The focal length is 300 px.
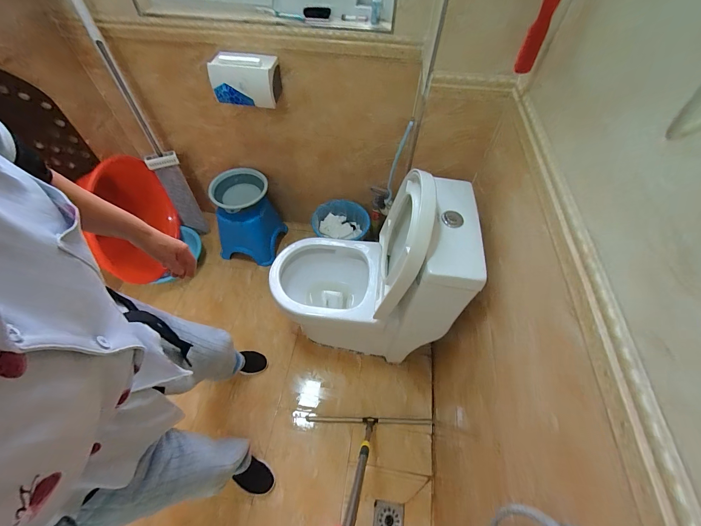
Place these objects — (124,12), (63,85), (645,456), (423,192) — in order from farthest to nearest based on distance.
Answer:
(63,85) → (124,12) → (423,192) → (645,456)

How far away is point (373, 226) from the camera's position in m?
1.502

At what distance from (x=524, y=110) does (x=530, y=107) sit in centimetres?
1.9

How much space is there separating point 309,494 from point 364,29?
5.165 ft

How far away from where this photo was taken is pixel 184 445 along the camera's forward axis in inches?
23.42

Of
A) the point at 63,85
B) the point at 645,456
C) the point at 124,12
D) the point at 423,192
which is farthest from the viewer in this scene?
the point at 63,85

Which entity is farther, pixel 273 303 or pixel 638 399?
pixel 273 303

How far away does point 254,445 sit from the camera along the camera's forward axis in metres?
1.110

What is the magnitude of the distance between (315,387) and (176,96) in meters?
1.338

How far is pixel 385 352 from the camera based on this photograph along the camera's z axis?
1.275m

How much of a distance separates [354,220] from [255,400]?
0.920 meters

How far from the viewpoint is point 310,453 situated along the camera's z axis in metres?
1.101

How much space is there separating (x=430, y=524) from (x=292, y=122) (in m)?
1.580

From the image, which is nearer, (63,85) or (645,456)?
(645,456)

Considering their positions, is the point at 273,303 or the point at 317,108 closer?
the point at 317,108

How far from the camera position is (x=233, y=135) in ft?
4.493

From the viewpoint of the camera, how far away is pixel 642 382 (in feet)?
1.109

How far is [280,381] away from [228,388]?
20.2 centimetres

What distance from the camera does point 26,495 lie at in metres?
0.191

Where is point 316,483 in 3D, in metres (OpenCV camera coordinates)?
(-0.120, 0.771, 1.046)

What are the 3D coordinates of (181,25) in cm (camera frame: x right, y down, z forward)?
(-58.8, -82.8, 104.2)

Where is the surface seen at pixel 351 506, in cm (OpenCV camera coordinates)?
(0.3, 60.8, 74.7)

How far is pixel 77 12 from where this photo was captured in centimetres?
98.6
